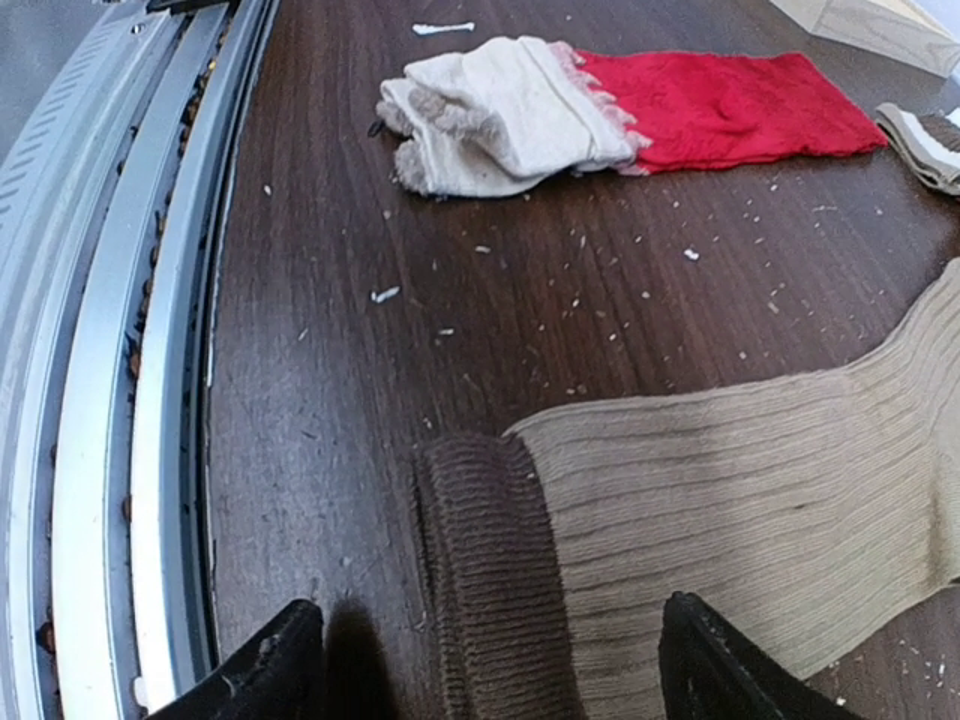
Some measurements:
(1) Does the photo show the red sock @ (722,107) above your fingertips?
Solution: yes
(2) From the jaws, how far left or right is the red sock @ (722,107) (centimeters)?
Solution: 10.4 to the right
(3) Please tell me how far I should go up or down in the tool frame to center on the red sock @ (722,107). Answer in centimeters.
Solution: 11.3 up
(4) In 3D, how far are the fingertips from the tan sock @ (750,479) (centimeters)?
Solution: 8.2
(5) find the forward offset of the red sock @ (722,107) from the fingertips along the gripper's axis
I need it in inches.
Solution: 6.3
